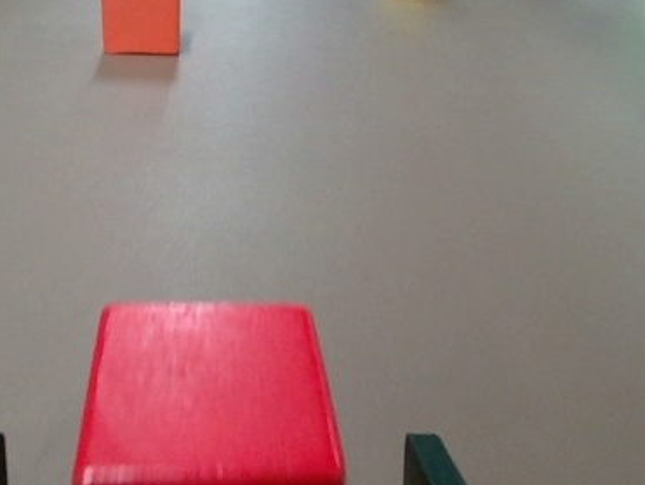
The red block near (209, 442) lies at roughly 0.128 m from the camera.
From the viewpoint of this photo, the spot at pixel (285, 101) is 0.388 m away.
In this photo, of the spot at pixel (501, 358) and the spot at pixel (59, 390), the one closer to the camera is the spot at pixel (59, 390).
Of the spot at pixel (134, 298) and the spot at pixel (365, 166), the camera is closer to the spot at pixel (134, 298).
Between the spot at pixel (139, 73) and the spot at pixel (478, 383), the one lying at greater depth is the spot at pixel (139, 73).
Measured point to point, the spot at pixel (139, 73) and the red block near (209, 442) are 0.320 m apart.
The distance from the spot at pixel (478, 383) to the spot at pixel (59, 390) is 0.126 m.
